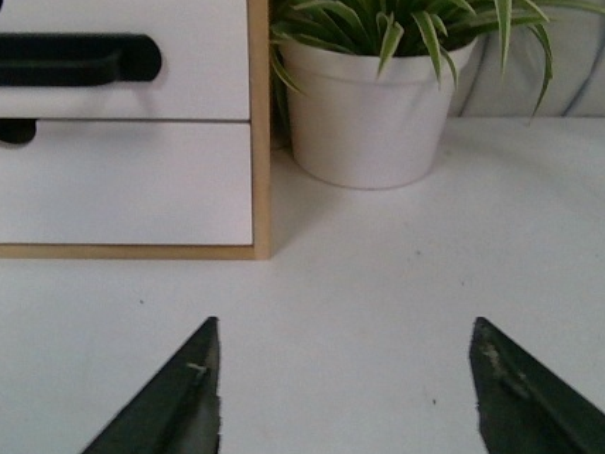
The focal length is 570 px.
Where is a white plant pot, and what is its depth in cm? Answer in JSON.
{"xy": [365, 127], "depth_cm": 47.9}
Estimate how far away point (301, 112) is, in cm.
50.5
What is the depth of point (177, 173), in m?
0.388
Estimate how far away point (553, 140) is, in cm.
61.9
